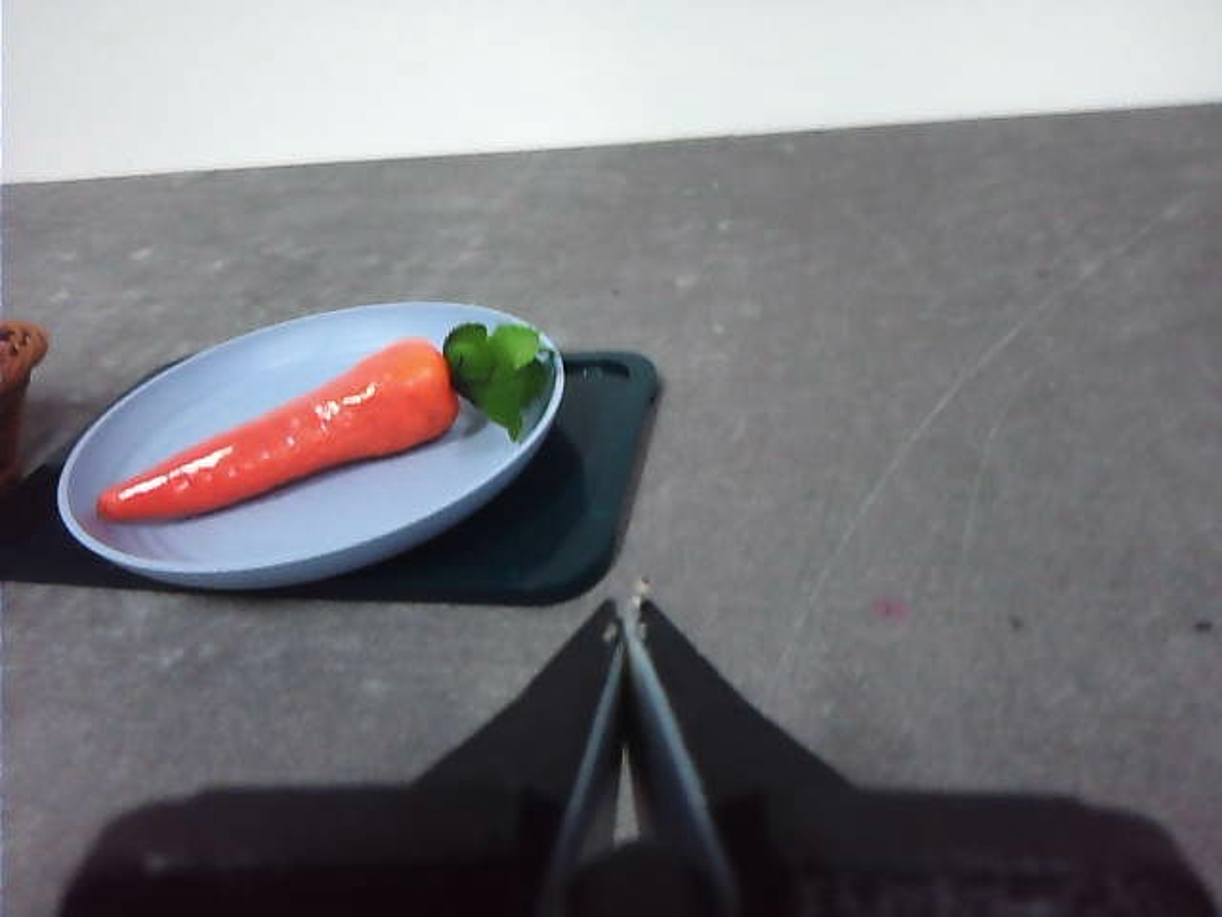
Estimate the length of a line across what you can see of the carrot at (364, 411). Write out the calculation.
Real size ≈ 15.1 cm
Opposite edges: (160, 460), (542, 369)
Size in the image = √((542 - 160)² + (460 - 369)²) = 393 px
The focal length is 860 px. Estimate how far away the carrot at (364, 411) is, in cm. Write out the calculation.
Depth = focal length × real size / size in the image = 860 × 15.1 / 393 = 33.0 cm
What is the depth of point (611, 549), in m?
0.31
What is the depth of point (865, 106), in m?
0.68
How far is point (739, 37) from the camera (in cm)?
66.0
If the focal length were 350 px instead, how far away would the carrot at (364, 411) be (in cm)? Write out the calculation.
Depth = focal length × real size / size in the image = 350 × 15.1 / 393 = 13.4 cm
